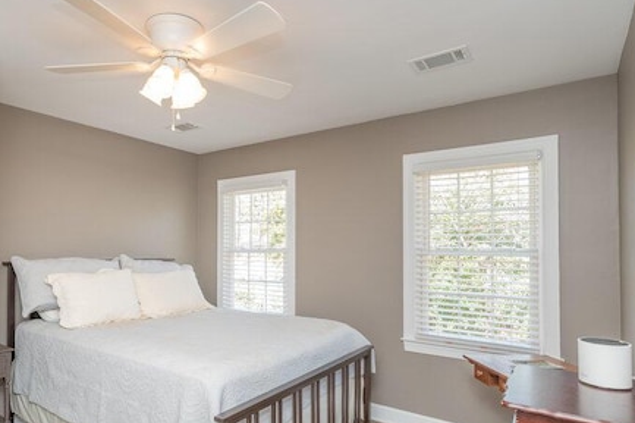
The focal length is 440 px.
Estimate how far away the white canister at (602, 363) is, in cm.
138.4
